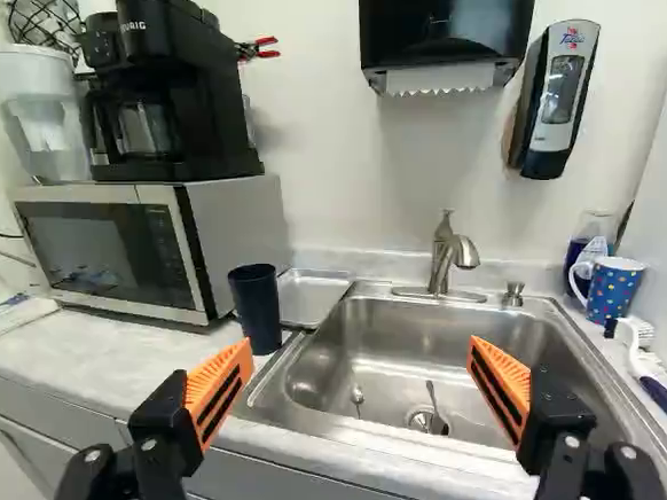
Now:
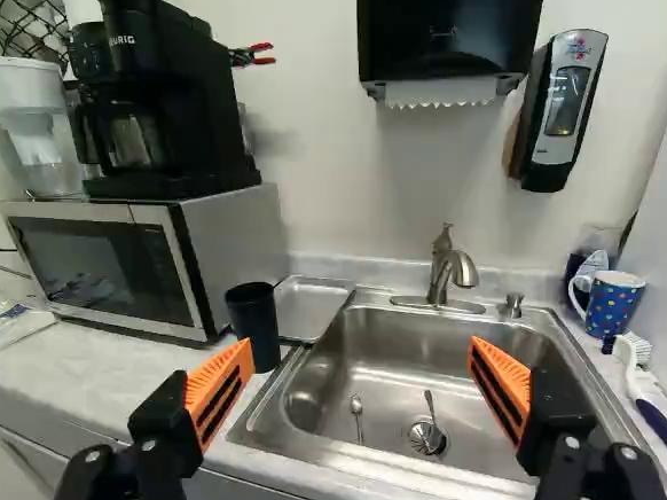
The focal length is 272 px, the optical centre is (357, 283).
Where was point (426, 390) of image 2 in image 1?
[428, 380]
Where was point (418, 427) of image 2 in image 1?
[420, 416]
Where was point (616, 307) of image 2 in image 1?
[616, 291]
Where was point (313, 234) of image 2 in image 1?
[315, 227]
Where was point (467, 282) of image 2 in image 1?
[467, 263]
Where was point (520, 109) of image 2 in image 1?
[518, 99]
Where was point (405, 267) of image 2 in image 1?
[405, 259]
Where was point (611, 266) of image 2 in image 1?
[610, 252]
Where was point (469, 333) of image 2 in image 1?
[470, 325]
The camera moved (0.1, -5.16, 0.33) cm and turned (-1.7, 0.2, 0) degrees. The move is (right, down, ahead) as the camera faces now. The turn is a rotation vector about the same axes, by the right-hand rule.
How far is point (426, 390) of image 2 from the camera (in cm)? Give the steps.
In image 1: (428, 380)
Lens distortion: small
With the camera's turn undone = (428, 380) rotated by (1.7, -0.2, 0) degrees = (426, 371)
Disparity in y = 371 − 390 = -19 px
Pixels from centre = 371 − 283 = 88 px
Depth = (focal length × move down − pixels from centre × move ahead) ÷ disparity = (272 × (-5.16) − 88 × 0.33) ÷ (-19) = (-1403.52 − 29.04) ÷ (-19) = -1432.56 ÷ (-19) = 75.4 cm
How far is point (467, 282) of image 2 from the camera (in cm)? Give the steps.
In image 1: (467, 263)
Lens distortion: small
With the camera's turn undone = (467, 263) rotated by (1.7, -0.2, 0) degrees = (466, 255)
Disparity in y = 255 − 282 = -27 px
Pixels from centre = 255 − 283 = -28 px
Depth = (focal length × move down − pixels from centre × move ahead) ÷ disparity = (272 × (-5.16) − (-28) × 0.33) ÷ (-27) = (-1403.52 − (-9.24)) ÷ (-27) = -1394.28 ÷ (-27) = 51.6 cm
